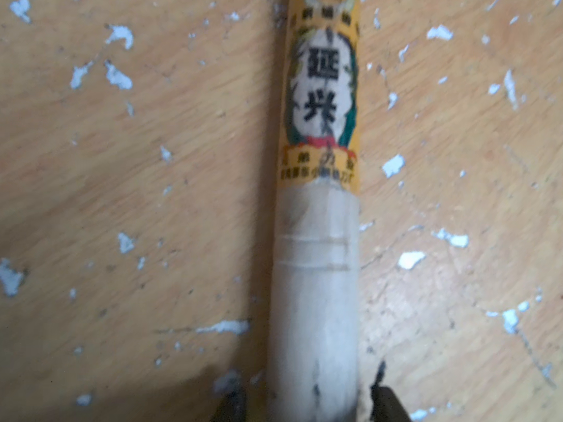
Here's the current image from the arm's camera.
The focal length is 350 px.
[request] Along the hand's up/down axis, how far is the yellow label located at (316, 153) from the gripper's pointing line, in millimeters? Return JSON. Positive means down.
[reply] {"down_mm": -59}
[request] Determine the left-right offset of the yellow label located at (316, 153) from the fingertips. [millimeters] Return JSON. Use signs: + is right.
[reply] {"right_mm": 4}
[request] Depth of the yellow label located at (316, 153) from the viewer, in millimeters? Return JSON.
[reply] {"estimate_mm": 91}
